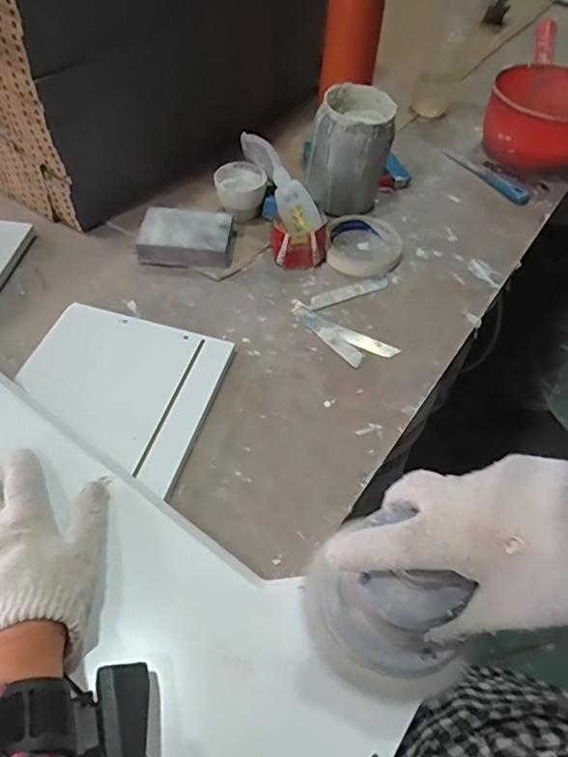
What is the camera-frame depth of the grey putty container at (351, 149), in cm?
64.9
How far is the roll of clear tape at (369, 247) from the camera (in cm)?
62.9
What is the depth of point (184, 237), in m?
0.591
